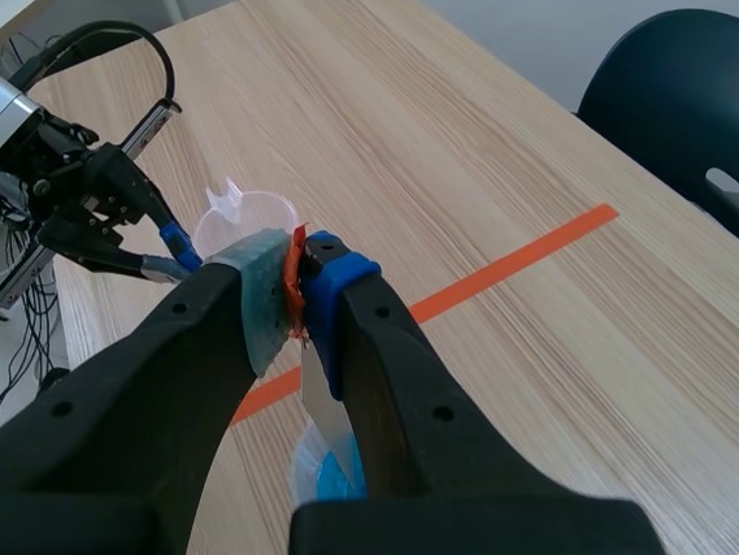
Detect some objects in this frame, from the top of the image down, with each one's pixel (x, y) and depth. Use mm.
- clear plastic cup: [235, 215]; 466 mm
- orange tape strip: [270, 391]; 440 mm

